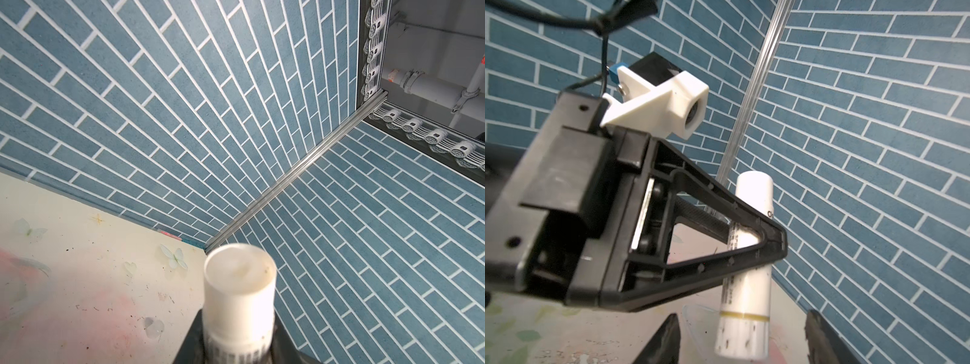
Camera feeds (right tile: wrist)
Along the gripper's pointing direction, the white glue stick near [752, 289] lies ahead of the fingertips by 0.013m.
